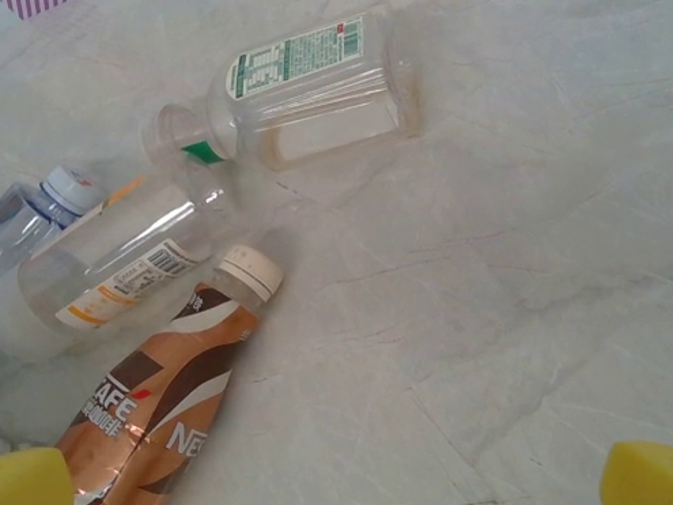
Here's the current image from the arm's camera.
- What's the camera depth reading for the spot at (x=397, y=119)? Answer in m.
- Estimated at 0.290 meters.
- Which is nearer in depth, the orange-and-white label at (x=125, y=291) or the orange-brown coffee bottle at (x=155, y=413)?
- the orange-brown coffee bottle
- How far back from the lens is the spot at (x=265, y=489)? Answer in m.
- 0.251 meters from the camera.
- Which is further into the scene, the spot at (x=10, y=428) or the spot at (x=549, y=428)?
- The spot at (x=10, y=428), by depth.
- Guess how far the spot at (x=540, y=127) is from the lens. Answer in m.
- Somewhere near 0.268 meters.
